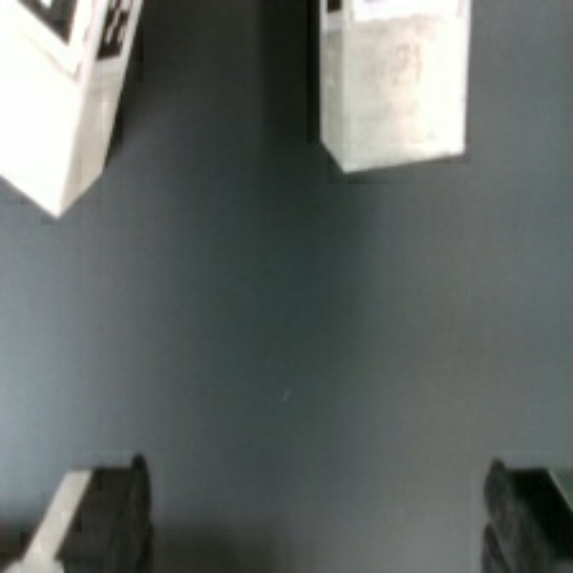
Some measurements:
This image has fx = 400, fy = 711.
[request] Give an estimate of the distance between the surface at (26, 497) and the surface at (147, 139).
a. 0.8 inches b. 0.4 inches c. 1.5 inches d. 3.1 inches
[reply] d
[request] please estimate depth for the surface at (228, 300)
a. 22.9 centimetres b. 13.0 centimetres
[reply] b
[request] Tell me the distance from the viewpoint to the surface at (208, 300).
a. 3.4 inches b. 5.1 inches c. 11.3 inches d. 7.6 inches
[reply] b
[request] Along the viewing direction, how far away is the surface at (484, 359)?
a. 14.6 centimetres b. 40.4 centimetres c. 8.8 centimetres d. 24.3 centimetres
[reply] a
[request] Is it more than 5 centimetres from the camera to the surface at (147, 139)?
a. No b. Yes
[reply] b
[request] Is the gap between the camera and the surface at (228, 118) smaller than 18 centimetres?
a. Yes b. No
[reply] a
